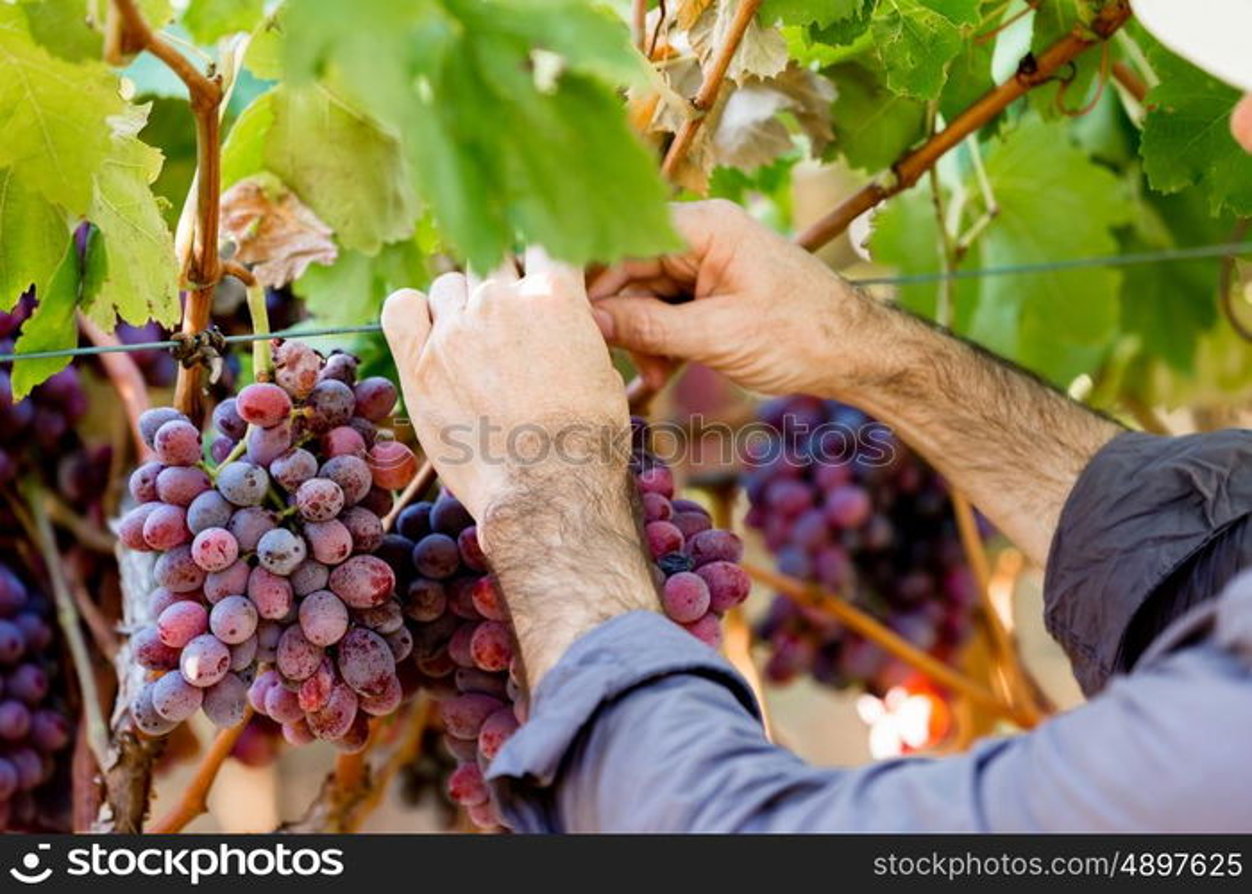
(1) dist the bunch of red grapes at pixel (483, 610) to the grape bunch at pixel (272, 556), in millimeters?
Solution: 105 millimeters.
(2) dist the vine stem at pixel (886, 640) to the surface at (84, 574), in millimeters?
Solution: 551 millimeters.
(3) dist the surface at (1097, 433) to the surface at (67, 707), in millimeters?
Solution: 645 millimeters.
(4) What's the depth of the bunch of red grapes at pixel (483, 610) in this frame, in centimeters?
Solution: 107.3 centimeters.
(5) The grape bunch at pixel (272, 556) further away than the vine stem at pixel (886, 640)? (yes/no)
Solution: No.
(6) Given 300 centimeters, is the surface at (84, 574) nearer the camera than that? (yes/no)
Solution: Yes.
